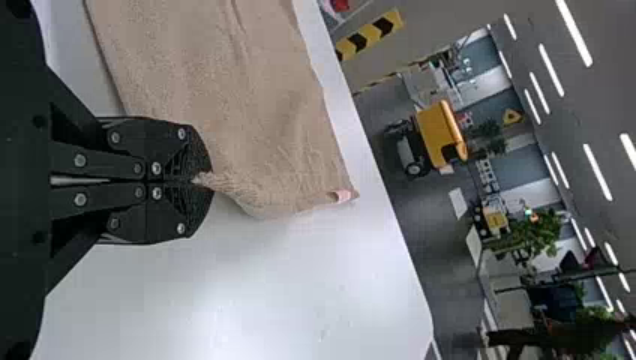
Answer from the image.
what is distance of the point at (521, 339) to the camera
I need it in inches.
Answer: 189.1
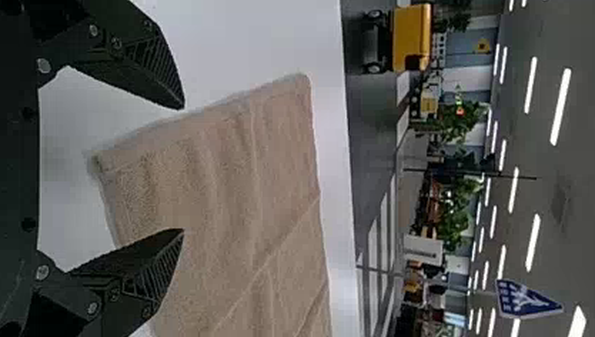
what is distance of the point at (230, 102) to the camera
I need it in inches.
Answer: 12.6
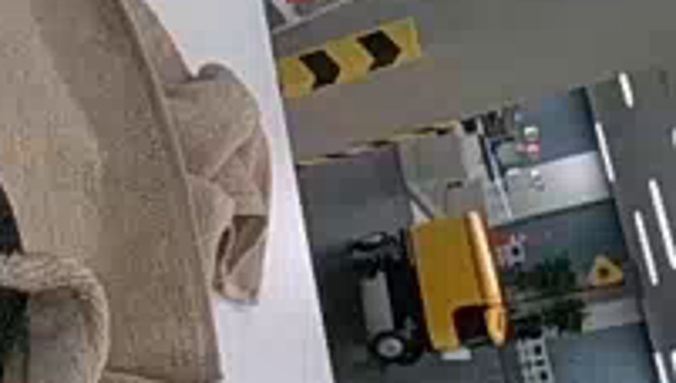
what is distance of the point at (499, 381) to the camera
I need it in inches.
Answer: 422.0
